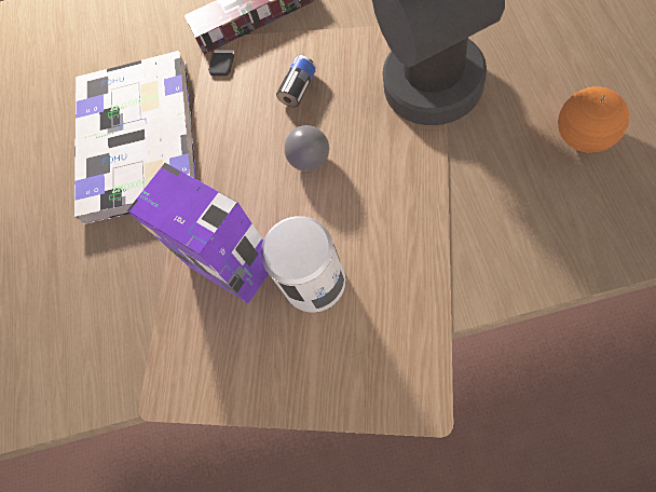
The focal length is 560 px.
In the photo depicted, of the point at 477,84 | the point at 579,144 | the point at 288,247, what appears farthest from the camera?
the point at 477,84

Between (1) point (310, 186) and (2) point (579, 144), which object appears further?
(1) point (310, 186)

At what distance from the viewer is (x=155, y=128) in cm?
74.7

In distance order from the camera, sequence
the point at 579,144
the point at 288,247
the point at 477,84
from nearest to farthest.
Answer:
the point at 288,247
the point at 579,144
the point at 477,84

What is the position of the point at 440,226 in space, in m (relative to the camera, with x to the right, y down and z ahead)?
(0.133, -0.024, 0.657)

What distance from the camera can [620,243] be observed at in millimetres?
619

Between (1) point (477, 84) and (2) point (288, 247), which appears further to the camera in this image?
(1) point (477, 84)

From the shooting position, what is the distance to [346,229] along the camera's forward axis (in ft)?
2.21

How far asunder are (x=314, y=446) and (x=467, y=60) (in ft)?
3.33

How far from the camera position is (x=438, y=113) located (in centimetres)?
68.4

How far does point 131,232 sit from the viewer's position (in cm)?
72.2

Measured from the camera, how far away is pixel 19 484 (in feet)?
4.75

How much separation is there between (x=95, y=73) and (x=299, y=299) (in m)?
0.48

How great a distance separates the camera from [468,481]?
4.236ft

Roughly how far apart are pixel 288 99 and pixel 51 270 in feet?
1.25

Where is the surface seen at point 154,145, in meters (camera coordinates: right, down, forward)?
(-0.230, -0.134, 0.737)

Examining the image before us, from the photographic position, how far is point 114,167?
73.3 cm

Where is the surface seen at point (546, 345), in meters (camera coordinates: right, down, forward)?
(0.543, 0.248, 1.380)

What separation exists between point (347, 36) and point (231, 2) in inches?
6.91

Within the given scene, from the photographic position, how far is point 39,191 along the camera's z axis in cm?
77.0

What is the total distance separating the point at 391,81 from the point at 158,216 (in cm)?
34.7

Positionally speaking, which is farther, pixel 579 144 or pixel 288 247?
pixel 579 144

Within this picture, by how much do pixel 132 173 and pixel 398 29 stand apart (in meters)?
0.38
